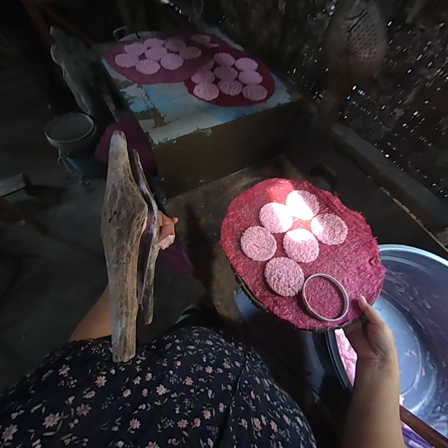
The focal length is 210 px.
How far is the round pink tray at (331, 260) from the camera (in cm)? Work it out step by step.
Edge pixels: (221, 247), (378, 248)
Physical span ≈ 35.3 cm
Apparent span = √((378 - 221)² + (248 - 247)²) = 157 px
Depth = focal length · physical span / apparent span = 210 · 35.3 / 157 = 47.2 cm
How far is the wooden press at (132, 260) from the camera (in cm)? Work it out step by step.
Edge pixels: (119, 130), (119, 363)
Physical span ≈ 31.2 cm
Apparent span = 363 - 130 = 233 px
Depth = focal length · physical span / apparent span = 210 · 31.2 / 233 = 28.1 cm
